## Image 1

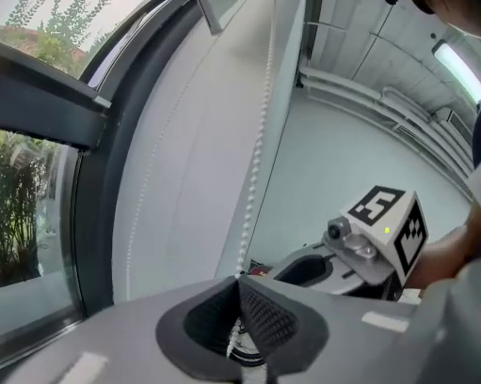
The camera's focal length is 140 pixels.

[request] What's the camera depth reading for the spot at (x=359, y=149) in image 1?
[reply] 157.9 centimetres.
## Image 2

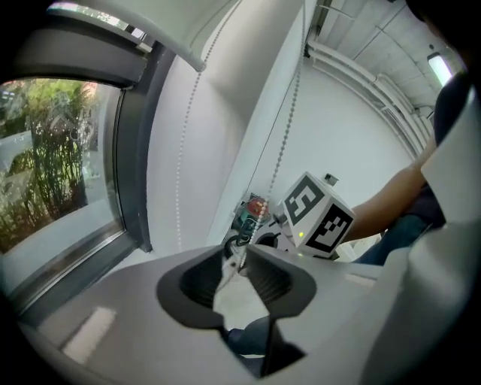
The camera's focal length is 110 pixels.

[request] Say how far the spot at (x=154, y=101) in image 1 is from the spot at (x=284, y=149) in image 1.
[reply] 170.1 centimetres.
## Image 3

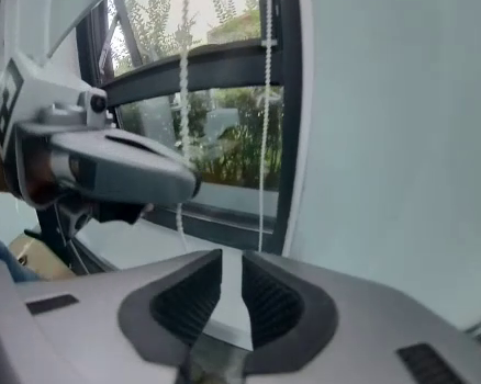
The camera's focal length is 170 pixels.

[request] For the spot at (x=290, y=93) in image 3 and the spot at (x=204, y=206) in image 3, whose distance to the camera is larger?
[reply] The spot at (x=204, y=206) in image 3.
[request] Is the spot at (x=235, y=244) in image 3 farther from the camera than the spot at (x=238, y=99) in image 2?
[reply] Yes.
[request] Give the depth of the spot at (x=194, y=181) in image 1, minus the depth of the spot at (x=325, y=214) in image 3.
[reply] 5.9 centimetres.
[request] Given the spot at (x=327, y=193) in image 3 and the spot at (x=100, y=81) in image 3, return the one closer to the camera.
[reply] The spot at (x=327, y=193) in image 3.
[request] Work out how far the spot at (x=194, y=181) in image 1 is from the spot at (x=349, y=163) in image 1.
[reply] 205.9 centimetres.
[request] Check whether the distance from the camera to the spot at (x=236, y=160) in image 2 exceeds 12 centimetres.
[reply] Yes.
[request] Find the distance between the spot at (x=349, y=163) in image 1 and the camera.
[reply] 158.4 centimetres.
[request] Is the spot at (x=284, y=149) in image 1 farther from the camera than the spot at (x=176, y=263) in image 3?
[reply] Yes.
